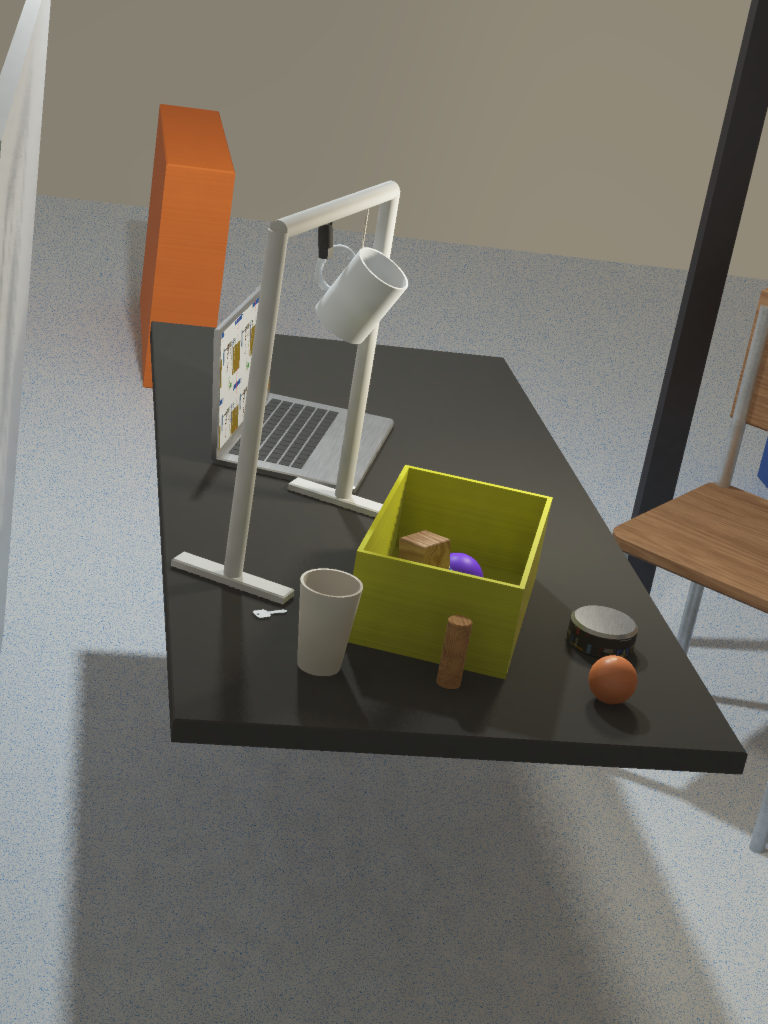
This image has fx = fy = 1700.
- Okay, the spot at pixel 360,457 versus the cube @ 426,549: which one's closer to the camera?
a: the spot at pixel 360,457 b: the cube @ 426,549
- b
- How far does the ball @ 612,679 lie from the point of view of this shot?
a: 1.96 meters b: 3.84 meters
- a
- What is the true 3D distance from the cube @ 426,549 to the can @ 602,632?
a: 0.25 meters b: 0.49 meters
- a
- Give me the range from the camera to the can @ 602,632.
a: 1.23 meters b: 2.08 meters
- b
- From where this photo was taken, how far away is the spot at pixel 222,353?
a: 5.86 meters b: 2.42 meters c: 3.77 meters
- b
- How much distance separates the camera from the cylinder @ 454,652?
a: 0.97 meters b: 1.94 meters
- b
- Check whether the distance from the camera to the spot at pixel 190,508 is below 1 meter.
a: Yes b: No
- b
